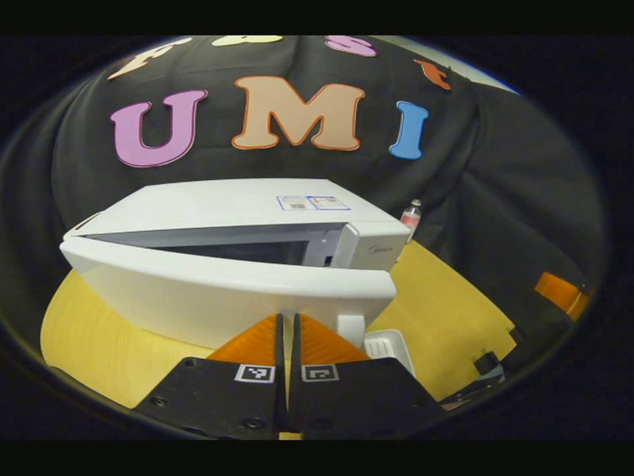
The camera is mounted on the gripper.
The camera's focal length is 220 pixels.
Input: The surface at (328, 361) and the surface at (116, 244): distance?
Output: 0.199 m.
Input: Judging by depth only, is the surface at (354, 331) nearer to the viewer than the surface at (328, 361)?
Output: No.
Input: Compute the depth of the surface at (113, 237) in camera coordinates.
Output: 0.140 m.
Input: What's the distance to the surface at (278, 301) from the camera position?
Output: 0.137 m.
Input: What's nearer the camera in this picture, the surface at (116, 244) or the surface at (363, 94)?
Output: The surface at (116, 244).
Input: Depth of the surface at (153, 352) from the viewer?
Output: 0.219 m.
